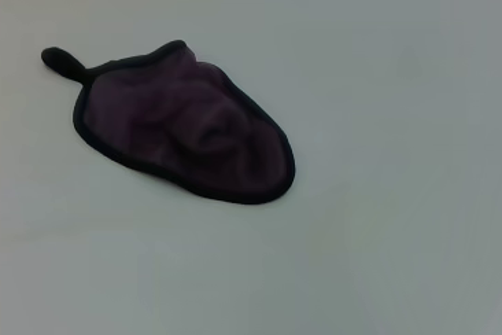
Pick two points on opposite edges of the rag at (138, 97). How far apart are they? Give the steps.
Actual span ≈ 21.6 cm
Edge pixels: (41, 59), (294, 160)
Apparent span = √((294 - 41)² + (160 - 59)²) = 272 px
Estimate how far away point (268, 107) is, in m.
0.63
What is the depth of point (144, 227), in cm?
56.8
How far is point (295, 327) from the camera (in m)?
0.53
